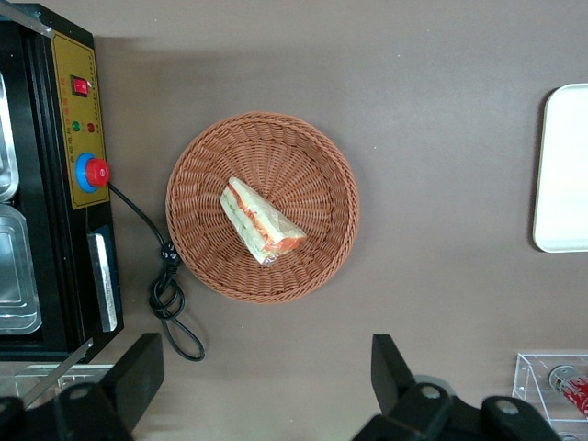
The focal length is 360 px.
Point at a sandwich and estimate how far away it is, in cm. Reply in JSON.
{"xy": [262, 221], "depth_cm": 49.0}
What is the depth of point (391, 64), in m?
0.54
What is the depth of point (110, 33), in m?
0.54
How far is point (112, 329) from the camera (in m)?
0.53
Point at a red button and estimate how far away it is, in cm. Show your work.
Position in the image: (96, 171)
Endpoints: (97, 158), (97, 186)
Apparent span = 186 - 158 = 28 px
Actual span ≈ 4.1 cm
Depth = focal length × actual span / apparent span = 360 × 4.1 / 28 = 52.7 cm
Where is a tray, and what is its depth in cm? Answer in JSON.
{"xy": [562, 169], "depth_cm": 56.5}
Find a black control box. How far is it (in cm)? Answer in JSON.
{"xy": [55, 184], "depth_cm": 46.1}
